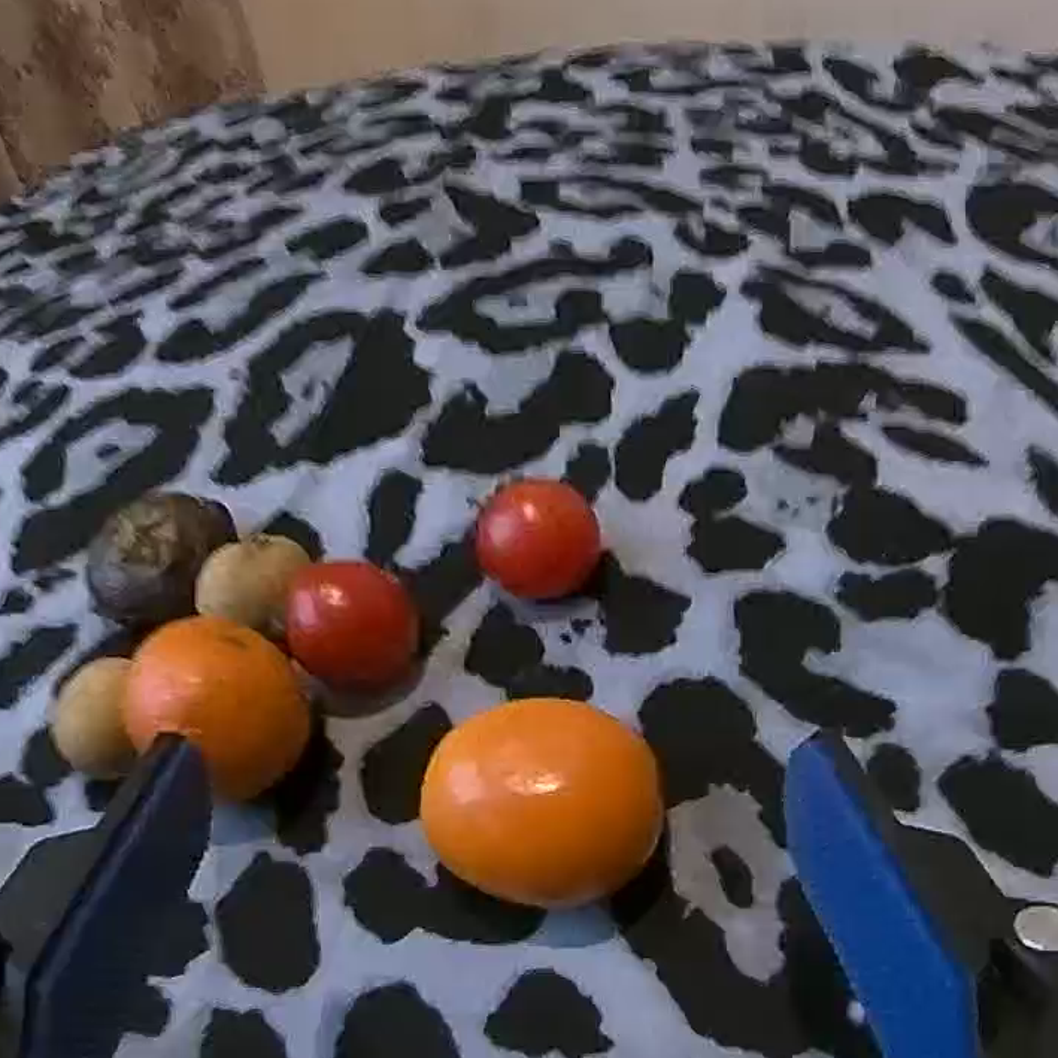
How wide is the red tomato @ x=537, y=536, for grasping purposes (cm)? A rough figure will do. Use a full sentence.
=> A gripper closing on the red tomato @ x=537, y=536 needs an opening of about 3 cm.
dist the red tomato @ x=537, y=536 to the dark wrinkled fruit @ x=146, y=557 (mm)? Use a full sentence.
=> From the red tomato @ x=537, y=536 to the dark wrinkled fruit @ x=146, y=557 it is 96 mm.
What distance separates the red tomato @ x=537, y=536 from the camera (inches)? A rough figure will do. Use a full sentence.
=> From the viewpoint of this photo, the red tomato @ x=537, y=536 is 8 in away.
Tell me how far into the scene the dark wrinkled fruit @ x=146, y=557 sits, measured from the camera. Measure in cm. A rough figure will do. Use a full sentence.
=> The dark wrinkled fruit @ x=146, y=557 sits 21 cm from the camera.
